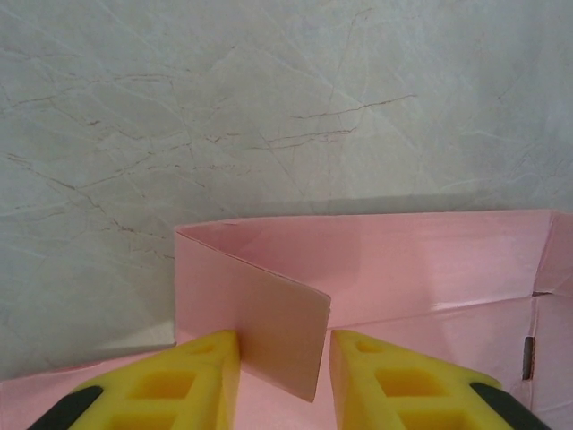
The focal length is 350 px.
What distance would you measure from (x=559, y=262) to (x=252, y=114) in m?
0.144

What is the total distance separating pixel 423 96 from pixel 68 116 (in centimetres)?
11.3

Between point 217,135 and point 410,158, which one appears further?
point 410,158

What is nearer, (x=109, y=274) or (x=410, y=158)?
(x=109, y=274)

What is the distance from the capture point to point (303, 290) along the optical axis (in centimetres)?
8.2

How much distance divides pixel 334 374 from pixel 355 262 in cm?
4.2

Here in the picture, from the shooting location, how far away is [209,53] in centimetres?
10.1

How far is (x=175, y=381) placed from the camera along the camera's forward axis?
0.071 meters

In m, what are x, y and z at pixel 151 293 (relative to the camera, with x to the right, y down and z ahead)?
(-0.038, 0.022, 0.102)

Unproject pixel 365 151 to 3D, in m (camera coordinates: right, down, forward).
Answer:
(0.029, -0.022, 0.120)

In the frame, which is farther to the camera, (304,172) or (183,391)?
(304,172)

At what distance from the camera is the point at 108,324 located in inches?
3.88

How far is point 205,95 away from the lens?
10.1 centimetres

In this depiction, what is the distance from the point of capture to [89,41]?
3.59 inches

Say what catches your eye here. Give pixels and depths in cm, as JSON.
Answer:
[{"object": "pale marble-patterned tabletop", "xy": [269, 107], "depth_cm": 10.8}, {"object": "salmon-pink thin cardboard sheet", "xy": [431, 261], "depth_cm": 12.9}]

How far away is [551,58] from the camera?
0.470 feet

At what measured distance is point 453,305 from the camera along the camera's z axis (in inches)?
5.32

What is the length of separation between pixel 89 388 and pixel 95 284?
0.040m
